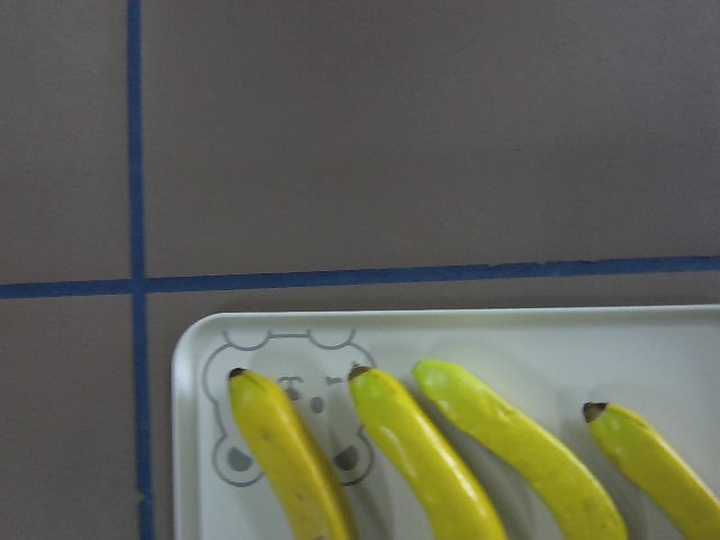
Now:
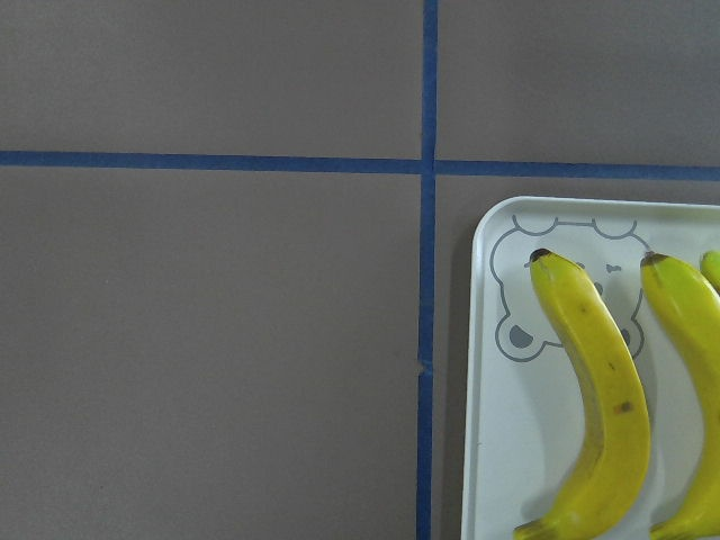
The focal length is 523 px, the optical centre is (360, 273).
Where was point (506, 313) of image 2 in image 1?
[223, 434]
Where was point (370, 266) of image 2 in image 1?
[83, 391]
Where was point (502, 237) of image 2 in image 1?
[214, 354]
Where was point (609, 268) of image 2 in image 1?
[329, 380]
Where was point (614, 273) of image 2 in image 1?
[335, 386]
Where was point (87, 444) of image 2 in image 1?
out of view
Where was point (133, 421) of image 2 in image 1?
out of view
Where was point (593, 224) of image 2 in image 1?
[308, 335]
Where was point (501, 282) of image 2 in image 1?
[215, 401]
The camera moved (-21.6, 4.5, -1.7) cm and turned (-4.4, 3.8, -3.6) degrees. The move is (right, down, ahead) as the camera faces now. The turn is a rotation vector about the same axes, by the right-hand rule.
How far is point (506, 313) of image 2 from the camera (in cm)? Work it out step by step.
Match in image 1: (223, 434)
Lens distortion: small
Without the rotation = (223, 434) rotated by (4.4, -3.8, 3.6) degrees = (180, 384)
Shift in x = 180 − 506 = -326 px
Pixels from centre = 180 − 360 = -180 px
Depth = (focal length × move right − pixels from centre × move ahead) ÷ shift = (523 × (-21.6) − (-180) × (-1.7)) ÷ (-326) = (-11296.8 − 306) ÷ (-326) = -11602.8 ÷ (-326) = 35.6 cm
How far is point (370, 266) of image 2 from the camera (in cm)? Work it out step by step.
Match in image 1: (83, 391)
Lens distortion: small
Without the rotation = (83, 391) rotated by (4.4, -3.8, 3.6) degrees = (35, 334)
Shift in x = 35 − 370 = -335 px
Pixels from centre = 35 − 360 = -325 px
Depth = (focal length × move right − pixels from centre × move ahead) ÷ shift = (523 × (-21.6) − (-325) × (-1.7)) ÷ (-335) = (-11296.8 − 552.5) ÷ (-335) = -11849.3 ÷ (-335) = 35.4 cm
